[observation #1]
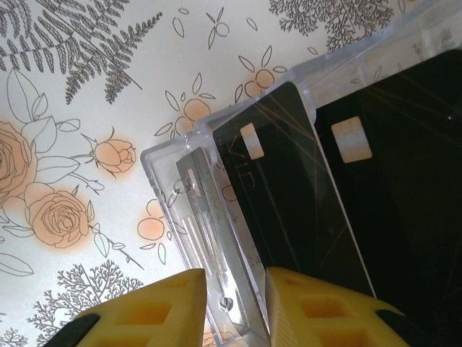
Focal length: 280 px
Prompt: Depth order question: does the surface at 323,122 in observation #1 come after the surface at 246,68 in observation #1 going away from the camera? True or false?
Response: False.

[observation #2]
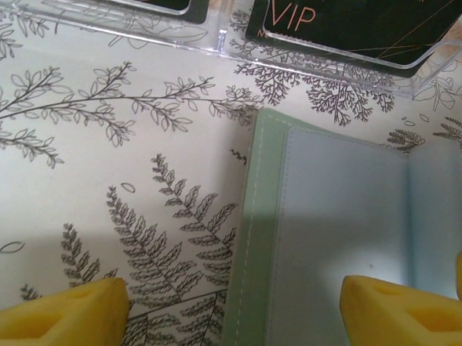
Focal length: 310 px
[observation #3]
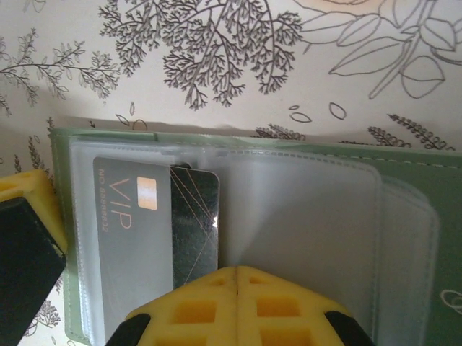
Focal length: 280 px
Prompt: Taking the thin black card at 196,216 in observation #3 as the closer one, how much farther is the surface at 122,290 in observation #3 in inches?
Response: 0.9 inches.

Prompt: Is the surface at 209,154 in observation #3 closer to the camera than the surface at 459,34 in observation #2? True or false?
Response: True.

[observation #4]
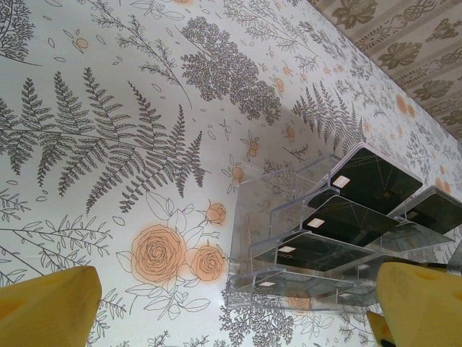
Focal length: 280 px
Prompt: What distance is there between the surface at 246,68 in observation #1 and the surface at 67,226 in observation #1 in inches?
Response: 4.5 inches.

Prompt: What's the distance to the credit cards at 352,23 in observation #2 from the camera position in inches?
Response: 5.1 inches.

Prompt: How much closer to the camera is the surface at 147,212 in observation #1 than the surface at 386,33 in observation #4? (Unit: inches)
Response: 13.5 inches.

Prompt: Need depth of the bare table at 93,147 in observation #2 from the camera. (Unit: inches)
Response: 4.2 inches.

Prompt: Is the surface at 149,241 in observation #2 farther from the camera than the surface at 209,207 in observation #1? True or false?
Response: False.

